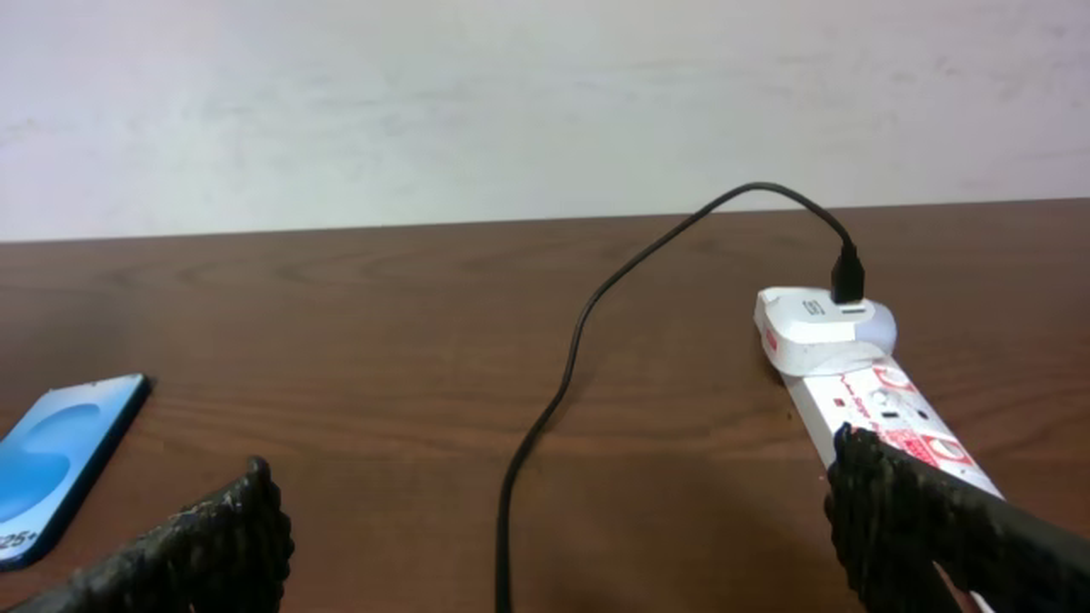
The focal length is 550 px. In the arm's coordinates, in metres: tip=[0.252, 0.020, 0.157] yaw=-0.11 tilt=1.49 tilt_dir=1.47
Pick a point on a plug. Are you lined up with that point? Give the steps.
Plug: at (823, 320)
Where the gripper would land, going straight down: below the picture
Gap right in the picture ~ 0.156 m
Gap up in the picture ~ 0.208 m
Picture right, in the arm's axes = (cos(yaw), sin(yaw)) = (cos(-0.11), sin(-0.11)) = (0.994, -0.110)
Picture up, in the arm's axes = (-sin(yaw), cos(yaw)) = (0.110, 0.994)
Move = gap right * picture right + gap up * picture up = 0.156 * (0.994, -0.110) + 0.208 * (0.110, 0.994) = (0.178, 0.190) m
Goal = tip + move = (0.252, 0.020) + (0.178, 0.190) = (0.430, 0.210) m
Length of the move = sqrt(0.178**2 + 0.190**2) = 0.260 m
Lined up (within 0.02 m)? 0.260 >= 0.02, so no
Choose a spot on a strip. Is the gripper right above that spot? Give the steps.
Strip: at (886, 409)
Where the gripper would land, going straight down: below the picture
Gap right in the picture ~ 0.179 m
Gap up in the picture ~ 0.168 m
Picture right, in the arm's axes = (cos(yaw), sin(yaw)) = (cos(-0.11), sin(-0.11)) = (0.994, -0.110)
Picture up, in the arm's axes = (-sin(yaw), cos(yaw)) = (0.110, 0.994)
Move = gap right * picture right + gap up * picture up = 0.179 * (0.994, -0.110) + 0.168 * (0.110, 0.994) = (0.196, 0.147) m
Goal = tip + move = (0.252, 0.020) + (0.196, 0.147) = (0.448, 0.167) m
Length of the move = sqrt(0.196**2 + 0.147**2) = 0.245 m
Lined up (within 0.02 m)? 0.245 >= 0.02, so no
